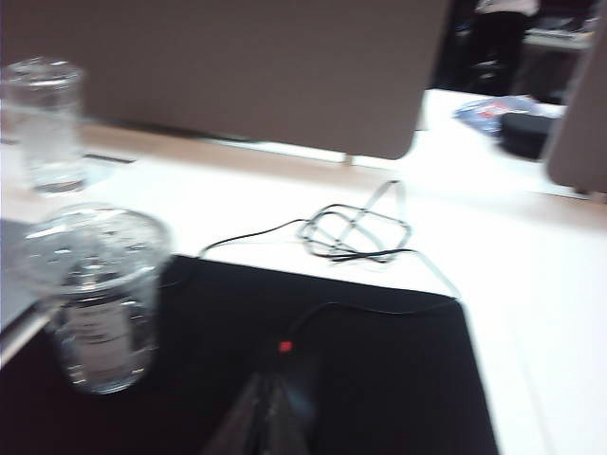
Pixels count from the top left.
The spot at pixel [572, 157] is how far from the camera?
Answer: About 66.4 cm
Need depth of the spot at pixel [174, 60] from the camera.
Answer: About 69.5 cm
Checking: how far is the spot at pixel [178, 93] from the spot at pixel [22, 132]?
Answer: About 27.3 cm
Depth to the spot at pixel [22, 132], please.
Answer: About 50.4 cm
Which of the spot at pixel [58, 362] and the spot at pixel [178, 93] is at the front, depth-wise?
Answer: The spot at pixel [58, 362]
